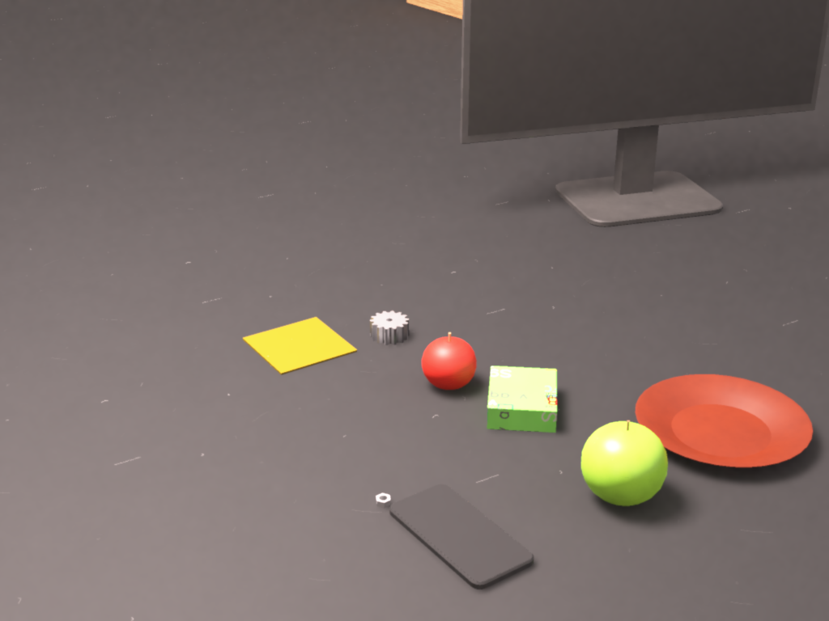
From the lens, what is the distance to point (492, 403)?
1.255 m

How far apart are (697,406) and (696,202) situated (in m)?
0.588

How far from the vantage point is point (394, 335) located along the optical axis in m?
1.421

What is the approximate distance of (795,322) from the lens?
1.479m

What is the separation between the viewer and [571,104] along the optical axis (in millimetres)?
1729

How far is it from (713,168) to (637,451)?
0.979m

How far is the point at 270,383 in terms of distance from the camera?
1.345 meters

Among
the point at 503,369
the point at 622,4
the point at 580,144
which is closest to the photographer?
the point at 503,369

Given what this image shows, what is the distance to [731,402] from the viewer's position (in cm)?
129.8

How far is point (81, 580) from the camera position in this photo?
1.044 m

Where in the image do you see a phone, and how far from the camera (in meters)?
(461, 536), 1.087 meters

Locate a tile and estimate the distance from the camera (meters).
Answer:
(299, 345), 1.419 meters

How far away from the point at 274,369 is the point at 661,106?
76.0cm

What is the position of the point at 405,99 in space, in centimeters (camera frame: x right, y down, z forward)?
(-1.6, -41.0, 230.6)

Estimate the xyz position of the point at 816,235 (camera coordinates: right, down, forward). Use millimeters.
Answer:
(580, -108, 1719)

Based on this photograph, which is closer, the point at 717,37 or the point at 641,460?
the point at 641,460

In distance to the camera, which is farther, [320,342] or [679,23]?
[679,23]

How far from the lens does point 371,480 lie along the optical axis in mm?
1178

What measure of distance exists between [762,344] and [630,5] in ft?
1.804
